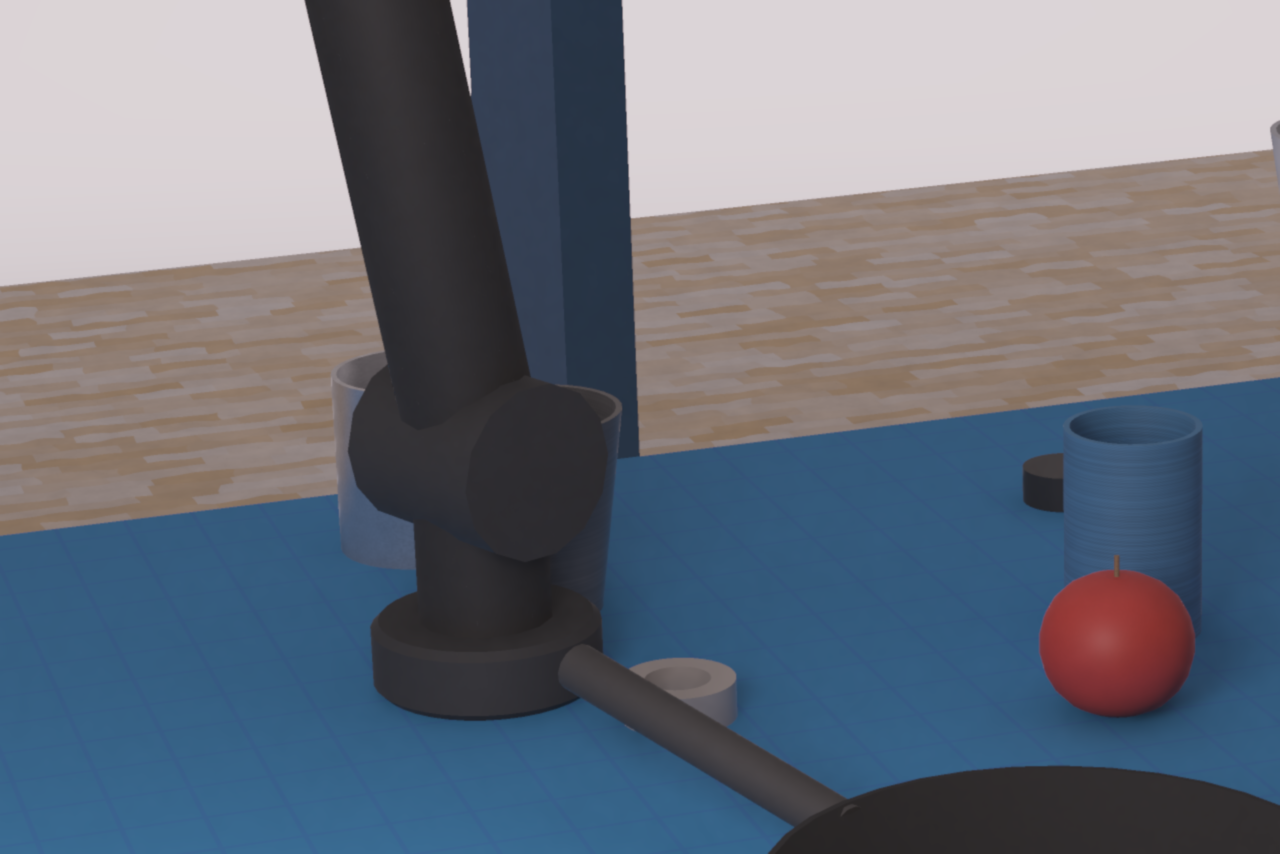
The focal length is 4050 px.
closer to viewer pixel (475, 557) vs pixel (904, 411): Pixel (475, 557)
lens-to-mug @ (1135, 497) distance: 1.97m
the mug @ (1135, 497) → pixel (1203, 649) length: 0.09m
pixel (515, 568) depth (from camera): 1.94m
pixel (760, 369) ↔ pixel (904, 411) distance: 0.30m
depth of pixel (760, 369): 5.84m
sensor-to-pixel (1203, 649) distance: 2.00m
